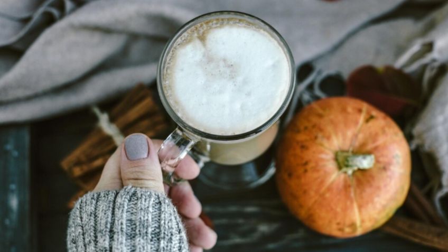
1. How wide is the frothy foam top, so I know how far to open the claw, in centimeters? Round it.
roughly 7 cm
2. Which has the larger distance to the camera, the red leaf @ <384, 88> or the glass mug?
the red leaf
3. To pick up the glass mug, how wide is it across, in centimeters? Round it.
roughly 8 cm
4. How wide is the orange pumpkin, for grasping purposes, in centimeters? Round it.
roughly 10 cm
